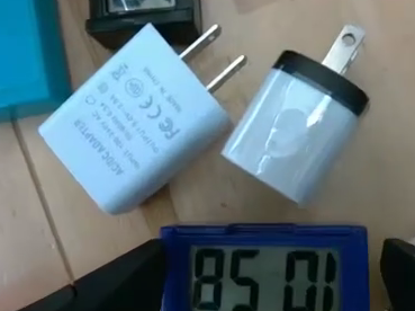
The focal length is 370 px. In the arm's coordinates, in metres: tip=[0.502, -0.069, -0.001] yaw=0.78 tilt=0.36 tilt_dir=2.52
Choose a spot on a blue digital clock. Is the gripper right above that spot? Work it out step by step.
Blue digital clock: at (263, 286)
Where the gripper would land: (278, 253)
Gap right in the image ≈ -0.004 m
Gap up in the image ≈ -0.009 m
Image right, in the arm's axes = (cos(yaw), sin(yaw)) = (cos(0.78), sin(0.78)) = (0.711, 0.703)
Image up, in the arm's axes = (-sin(yaw), cos(yaw)) = (-0.703, 0.711)
Move = gap right * image right + gap up * image up = -0.004 * (0.711, 0.703) + (-0.009) * (-0.703, 0.711) = (0.003, -0.009) m
Target = tip + move = (0.502, -0.069) + (0.003, -0.009) = (0.505, -0.078) m
Length of the move = sqrt(0.003^2 + (-0.009)^2) = 0.009 m
Lined up (within 0.02 m)? 0.009 < 0.02, so yes
